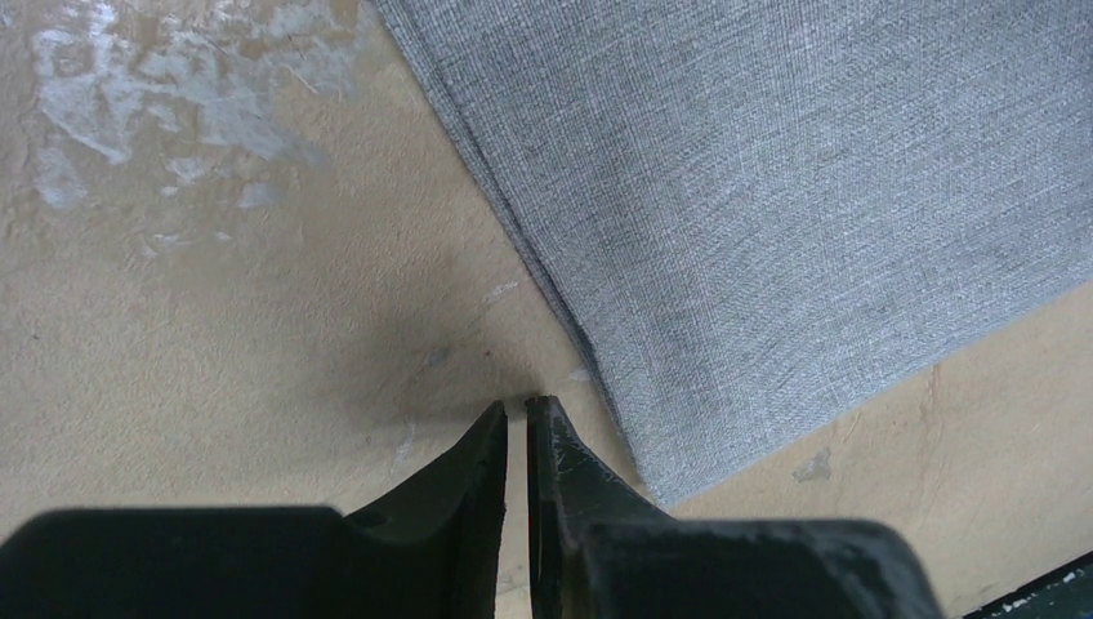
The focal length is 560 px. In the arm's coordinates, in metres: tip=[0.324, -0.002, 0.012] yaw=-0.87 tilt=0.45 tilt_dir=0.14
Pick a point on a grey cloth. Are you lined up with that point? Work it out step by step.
Grey cloth: pixel (784, 174)
Going straight down, the gripper lands at: (524, 404)
Offset right in the picture ≈ 0.069 m
Offset up in the picture ≈ 0.058 m
Picture right, in the arm's axes = (cos(yaw), sin(yaw)) = (cos(-0.87), sin(-0.87)) = (0.645, -0.764)
Picture up, in the arm's axes = (-sin(yaw), cos(yaw)) = (0.764, 0.645)
Move = offset right * picture right + offset up * picture up = 0.069 * (0.645, -0.764) + 0.058 * (0.764, 0.645) = (0.089, -0.015) m
Goal = tip + move = (0.324, -0.002) + (0.089, -0.015) = (0.413, -0.017) m
Distance to move = sqrt(0.089^2 + (-0.015)^2) = 0.090 m
Lined up (within 0.02 m)? 0.090 >= 0.02, so no
